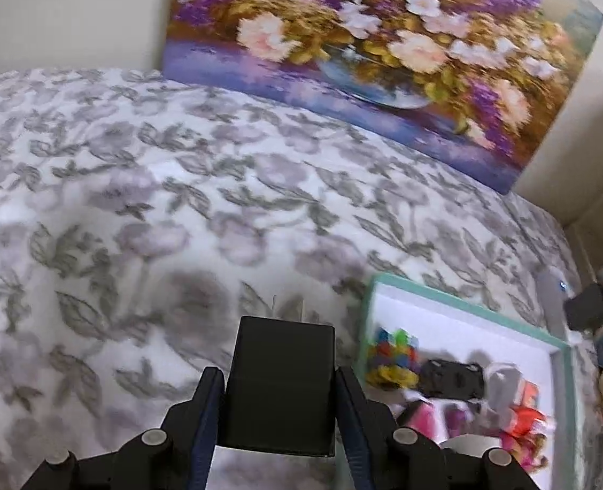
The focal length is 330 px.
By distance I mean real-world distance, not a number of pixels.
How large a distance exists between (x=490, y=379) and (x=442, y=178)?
28.4 cm

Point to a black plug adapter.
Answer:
(282, 384)

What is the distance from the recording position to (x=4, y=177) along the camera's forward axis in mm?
265

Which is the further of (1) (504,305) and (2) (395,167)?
(2) (395,167)

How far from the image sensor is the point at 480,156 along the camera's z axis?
44.8cm

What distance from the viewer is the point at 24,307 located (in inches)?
7.76

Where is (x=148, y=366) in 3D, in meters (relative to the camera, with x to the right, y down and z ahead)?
(-0.109, 0.085, 0.205)

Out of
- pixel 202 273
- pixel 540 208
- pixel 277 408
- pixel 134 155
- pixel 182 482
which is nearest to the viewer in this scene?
pixel 182 482

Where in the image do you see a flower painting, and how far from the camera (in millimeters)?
[373,31], 362 millimeters

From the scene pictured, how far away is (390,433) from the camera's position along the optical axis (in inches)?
2.81

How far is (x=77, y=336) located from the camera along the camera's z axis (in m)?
0.20

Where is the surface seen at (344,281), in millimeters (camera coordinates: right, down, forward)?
(39, 32, 292)

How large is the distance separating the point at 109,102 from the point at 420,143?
1.486ft

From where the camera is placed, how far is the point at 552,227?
49.6 centimetres

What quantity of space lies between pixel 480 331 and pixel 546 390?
128 millimetres

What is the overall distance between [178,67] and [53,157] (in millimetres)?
231

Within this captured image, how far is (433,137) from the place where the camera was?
449mm

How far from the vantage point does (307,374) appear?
108 mm

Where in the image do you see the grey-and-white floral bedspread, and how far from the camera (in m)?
(63,245), 0.240 m

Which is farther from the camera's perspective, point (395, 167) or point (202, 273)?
point (395, 167)
